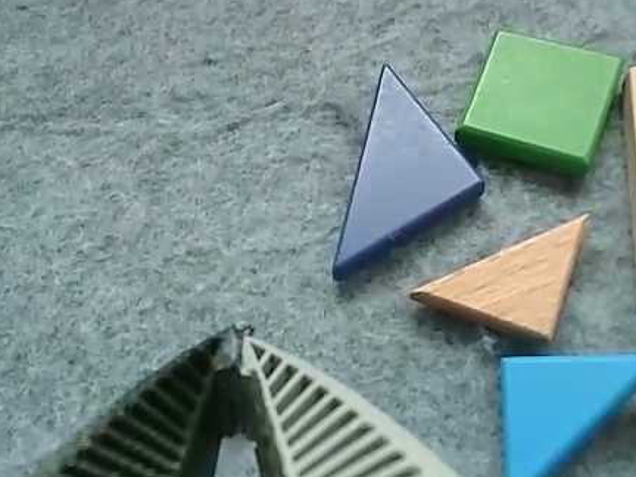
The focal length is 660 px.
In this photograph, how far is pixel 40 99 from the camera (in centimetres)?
21.8

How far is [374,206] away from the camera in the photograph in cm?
17.6

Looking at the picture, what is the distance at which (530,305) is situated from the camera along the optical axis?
160 mm

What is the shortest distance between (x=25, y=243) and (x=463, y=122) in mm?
132

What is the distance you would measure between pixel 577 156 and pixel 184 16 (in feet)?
0.431

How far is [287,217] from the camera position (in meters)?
0.188

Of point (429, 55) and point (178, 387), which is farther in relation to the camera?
point (429, 55)

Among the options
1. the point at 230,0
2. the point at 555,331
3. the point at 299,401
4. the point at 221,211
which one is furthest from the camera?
the point at 230,0

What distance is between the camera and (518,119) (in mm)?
179

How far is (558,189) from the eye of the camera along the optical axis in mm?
180

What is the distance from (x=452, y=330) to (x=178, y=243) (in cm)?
8.0

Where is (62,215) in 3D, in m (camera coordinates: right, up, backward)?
(-0.078, 0.007, -0.199)

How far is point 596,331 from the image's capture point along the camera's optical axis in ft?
0.542

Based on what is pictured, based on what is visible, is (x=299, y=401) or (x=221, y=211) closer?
(x=299, y=401)

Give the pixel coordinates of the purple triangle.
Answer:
[401, 177]

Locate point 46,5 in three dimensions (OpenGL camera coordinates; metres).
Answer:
(-0.096, 0.083, -0.233)

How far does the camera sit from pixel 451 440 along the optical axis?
0.525 feet

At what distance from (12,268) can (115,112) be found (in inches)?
2.30
